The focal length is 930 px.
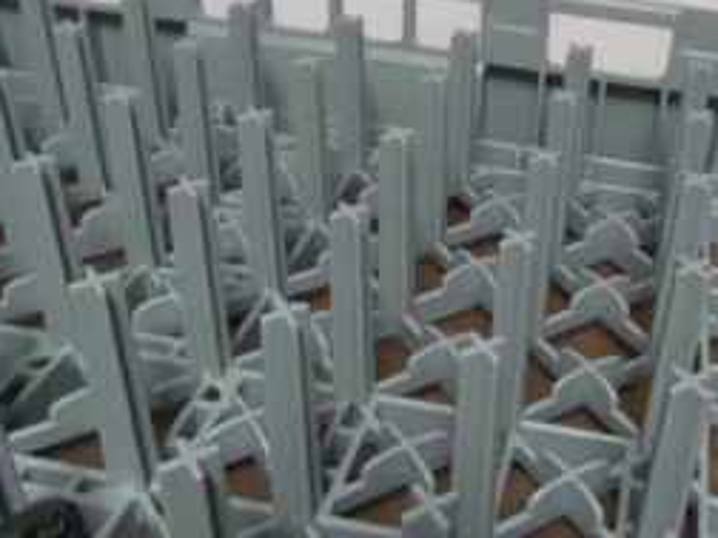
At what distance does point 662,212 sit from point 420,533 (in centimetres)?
29.1

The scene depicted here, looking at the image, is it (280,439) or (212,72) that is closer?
(280,439)

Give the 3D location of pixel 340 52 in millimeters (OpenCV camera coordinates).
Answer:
(-7, -104, 448)

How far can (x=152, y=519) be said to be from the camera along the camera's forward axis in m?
0.297

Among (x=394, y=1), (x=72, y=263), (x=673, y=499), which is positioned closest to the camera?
(x=673, y=499)

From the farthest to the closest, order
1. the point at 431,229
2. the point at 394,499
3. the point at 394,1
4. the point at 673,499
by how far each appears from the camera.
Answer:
the point at 394,1, the point at 431,229, the point at 394,499, the point at 673,499

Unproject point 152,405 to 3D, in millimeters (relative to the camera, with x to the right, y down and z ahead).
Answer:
(-69, 47, 340)

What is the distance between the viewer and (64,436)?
0.330 m

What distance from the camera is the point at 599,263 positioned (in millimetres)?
411

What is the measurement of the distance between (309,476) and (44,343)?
5.19 inches

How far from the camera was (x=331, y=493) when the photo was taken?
29.9 cm

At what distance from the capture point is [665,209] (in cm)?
43.5

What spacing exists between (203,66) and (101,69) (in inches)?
4.05

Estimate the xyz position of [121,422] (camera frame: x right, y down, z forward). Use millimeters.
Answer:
(-68, 45, 289)

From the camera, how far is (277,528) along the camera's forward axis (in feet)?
0.957

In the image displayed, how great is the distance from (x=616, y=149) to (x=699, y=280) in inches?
9.00

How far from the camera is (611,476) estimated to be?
0.297 m

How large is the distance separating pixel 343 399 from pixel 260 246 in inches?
3.19

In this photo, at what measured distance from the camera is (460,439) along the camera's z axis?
0.815ft

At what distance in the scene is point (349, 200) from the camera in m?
0.449

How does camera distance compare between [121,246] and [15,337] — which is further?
[121,246]

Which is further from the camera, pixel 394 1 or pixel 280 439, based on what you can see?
pixel 394 1

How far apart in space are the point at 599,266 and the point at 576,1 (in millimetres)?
134
